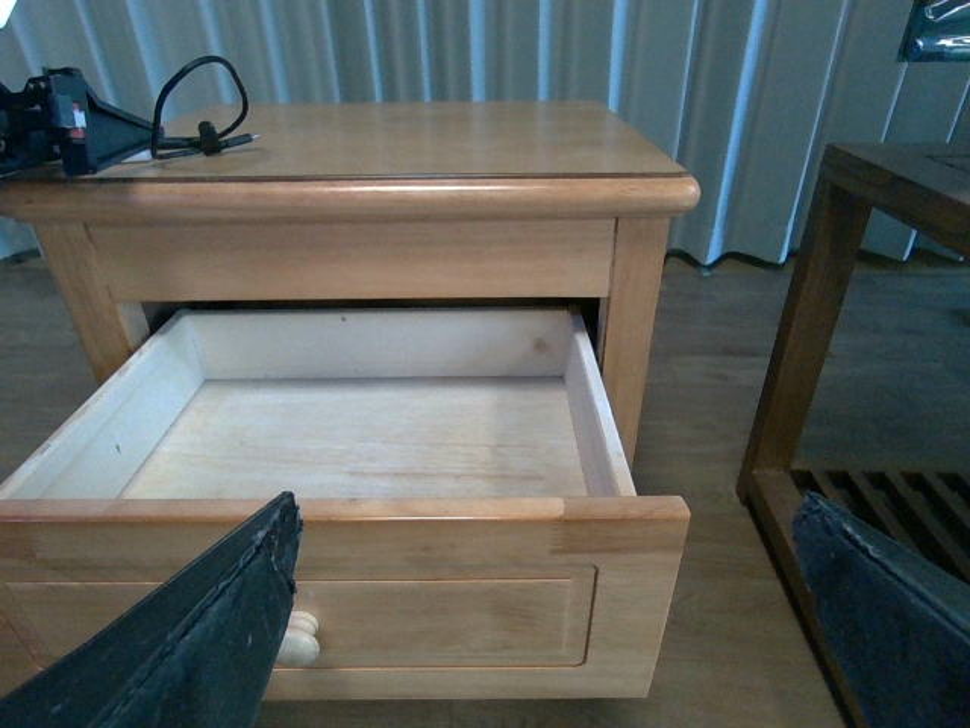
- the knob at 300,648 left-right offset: Left: 9.5 cm
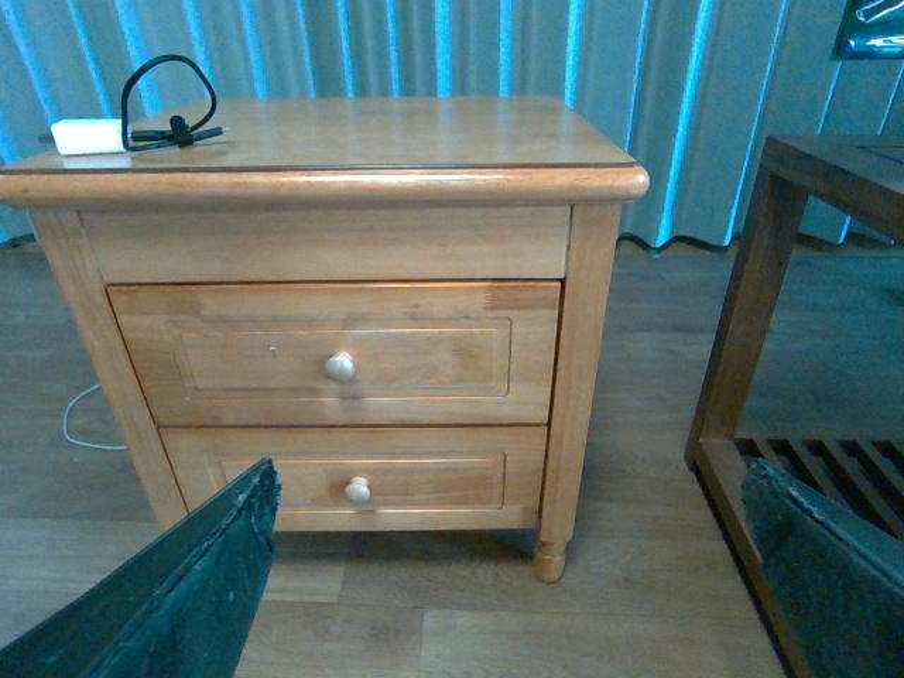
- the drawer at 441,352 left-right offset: Left: 1.9 cm
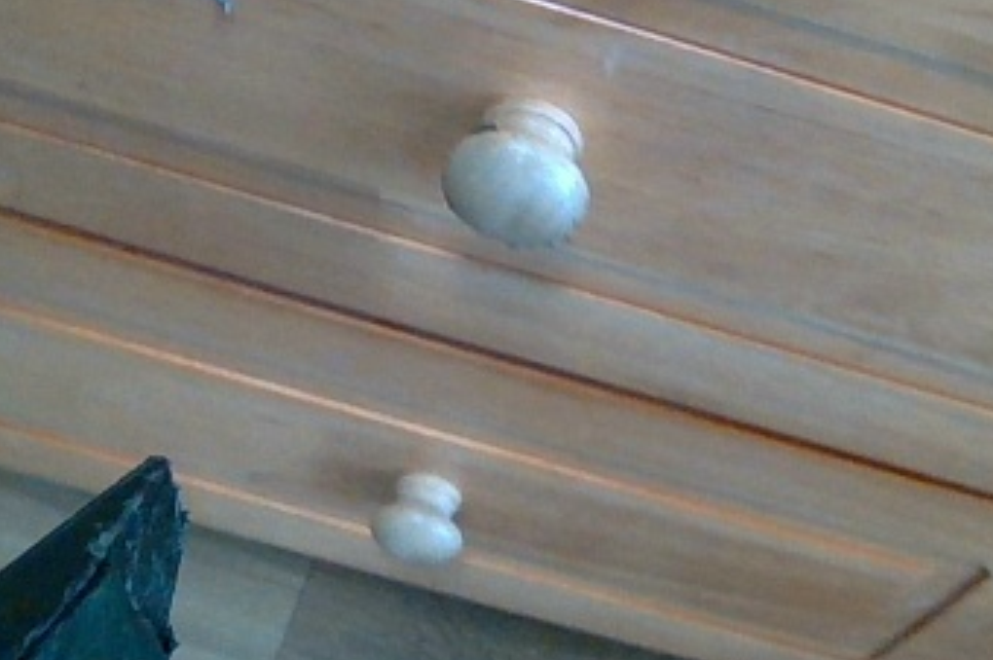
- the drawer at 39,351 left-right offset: Left: 14.4 cm
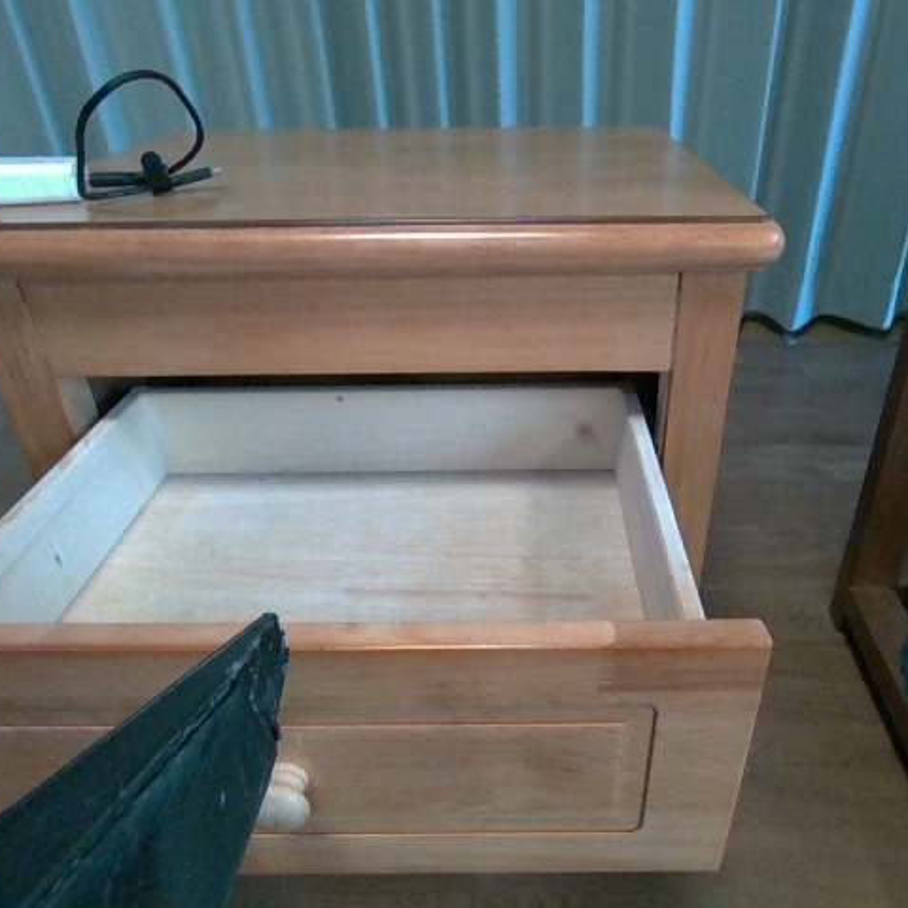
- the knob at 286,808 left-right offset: Left: 9.5 cm
